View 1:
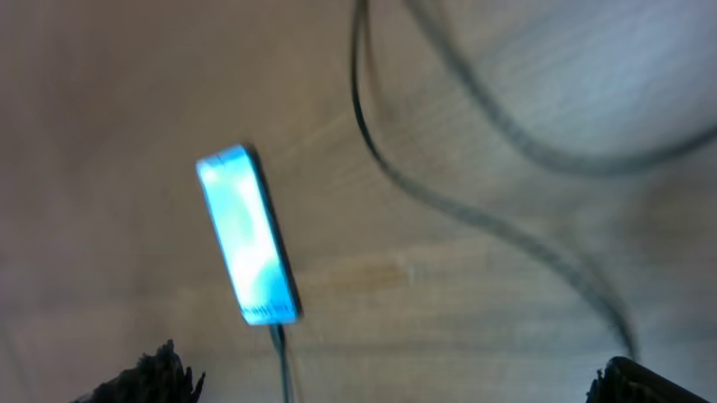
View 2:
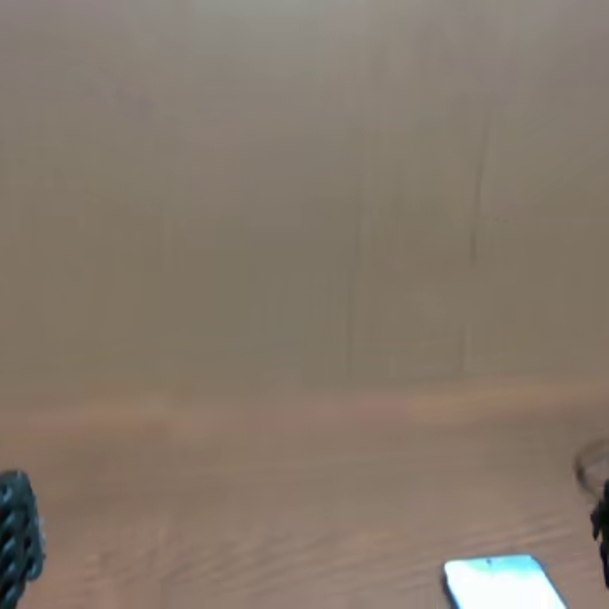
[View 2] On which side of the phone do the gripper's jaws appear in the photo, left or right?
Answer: left
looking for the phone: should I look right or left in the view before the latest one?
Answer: left
